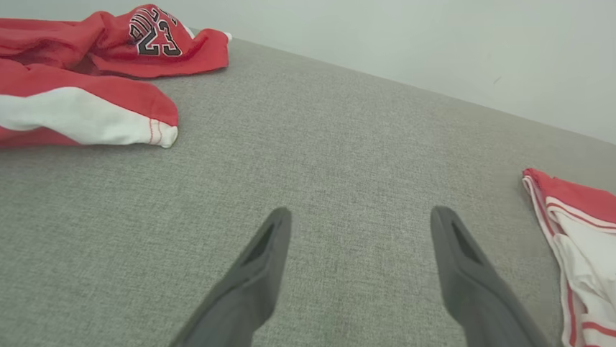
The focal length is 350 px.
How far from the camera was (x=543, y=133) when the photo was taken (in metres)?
0.387

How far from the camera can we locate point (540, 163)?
0.309 m

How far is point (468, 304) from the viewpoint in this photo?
0.236 feet

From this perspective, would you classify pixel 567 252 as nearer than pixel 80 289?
No

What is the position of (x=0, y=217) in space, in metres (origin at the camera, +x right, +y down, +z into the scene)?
(-0.155, 0.022, 0.189)

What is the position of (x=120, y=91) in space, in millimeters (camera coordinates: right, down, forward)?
(-115, -50, 235)

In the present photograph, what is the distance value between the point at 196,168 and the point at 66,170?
71mm

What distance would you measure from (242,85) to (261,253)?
263 millimetres

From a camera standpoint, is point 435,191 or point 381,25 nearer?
point 435,191

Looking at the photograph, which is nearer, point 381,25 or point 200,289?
point 200,289

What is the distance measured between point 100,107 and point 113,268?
100 millimetres

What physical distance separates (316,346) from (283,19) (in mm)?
548

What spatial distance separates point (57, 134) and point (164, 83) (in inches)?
4.50

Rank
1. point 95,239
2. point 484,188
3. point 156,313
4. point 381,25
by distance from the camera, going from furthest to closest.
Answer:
point 381,25, point 484,188, point 95,239, point 156,313

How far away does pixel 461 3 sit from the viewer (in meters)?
0.535

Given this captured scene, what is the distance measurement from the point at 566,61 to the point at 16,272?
72.9cm

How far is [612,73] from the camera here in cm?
54.3

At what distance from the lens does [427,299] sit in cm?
17.8

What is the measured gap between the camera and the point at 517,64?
566 millimetres

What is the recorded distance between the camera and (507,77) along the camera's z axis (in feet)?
1.902

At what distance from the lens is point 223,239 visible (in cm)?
19.3

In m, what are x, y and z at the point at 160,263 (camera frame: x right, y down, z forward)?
(-0.073, 0.045, 0.179)

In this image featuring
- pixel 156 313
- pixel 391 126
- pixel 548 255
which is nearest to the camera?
pixel 156 313
